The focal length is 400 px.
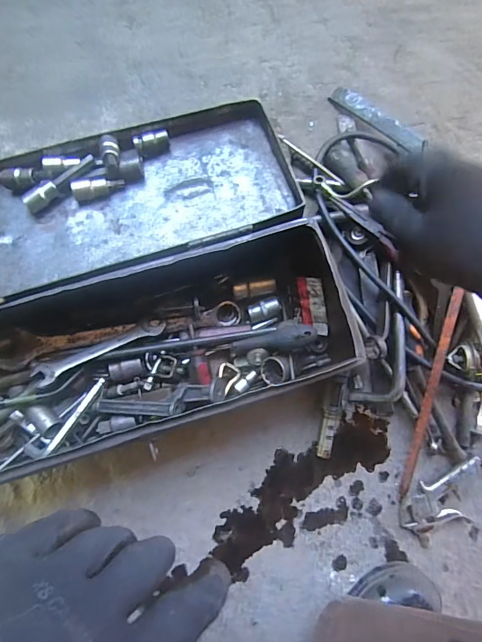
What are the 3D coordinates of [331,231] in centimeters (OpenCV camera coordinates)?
(12.0, -11.9, 52.7)

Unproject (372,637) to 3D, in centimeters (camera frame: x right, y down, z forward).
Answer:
(11.6, 27.8, 34.7)

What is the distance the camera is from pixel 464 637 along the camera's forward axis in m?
0.284

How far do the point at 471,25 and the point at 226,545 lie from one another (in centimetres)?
84.4

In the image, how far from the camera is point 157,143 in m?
0.443

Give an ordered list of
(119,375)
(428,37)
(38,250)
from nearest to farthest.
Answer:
(38,250)
(119,375)
(428,37)

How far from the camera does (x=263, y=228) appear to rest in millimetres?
395

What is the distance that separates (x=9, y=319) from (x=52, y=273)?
106mm

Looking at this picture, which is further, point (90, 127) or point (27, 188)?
point (90, 127)

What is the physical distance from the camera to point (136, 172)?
43.4 cm

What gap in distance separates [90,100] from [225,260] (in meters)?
0.308

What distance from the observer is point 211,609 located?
0.605ft

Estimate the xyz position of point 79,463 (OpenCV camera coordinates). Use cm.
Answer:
(-20.3, 17.9, 49.7)

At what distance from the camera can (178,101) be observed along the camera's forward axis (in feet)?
1.841

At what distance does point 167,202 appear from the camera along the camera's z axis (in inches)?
17.24

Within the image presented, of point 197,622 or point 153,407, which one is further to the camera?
point 153,407

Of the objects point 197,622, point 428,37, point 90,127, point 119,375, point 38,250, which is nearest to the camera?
point 197,622

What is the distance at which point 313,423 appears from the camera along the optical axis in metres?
0.518

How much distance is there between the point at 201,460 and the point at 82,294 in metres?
0.263

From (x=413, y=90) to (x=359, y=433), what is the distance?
0.507 meters

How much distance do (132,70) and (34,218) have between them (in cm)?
29.0

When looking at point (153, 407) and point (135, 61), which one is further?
point (135, 61)

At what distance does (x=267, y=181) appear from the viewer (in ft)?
1.447
